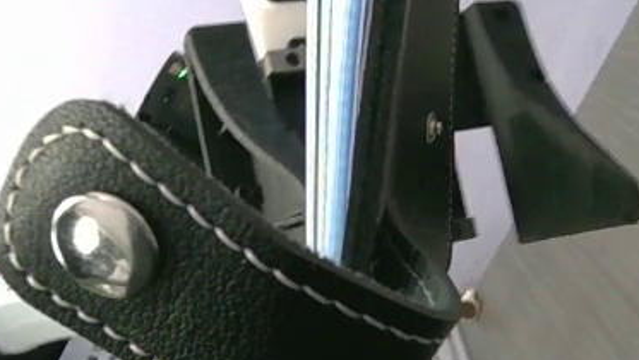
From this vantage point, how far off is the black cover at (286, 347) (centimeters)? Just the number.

6.7

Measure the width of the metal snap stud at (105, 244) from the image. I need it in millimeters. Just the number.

11

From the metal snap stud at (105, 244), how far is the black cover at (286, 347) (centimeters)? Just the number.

1.9

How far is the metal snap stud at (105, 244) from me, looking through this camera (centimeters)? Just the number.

6.8

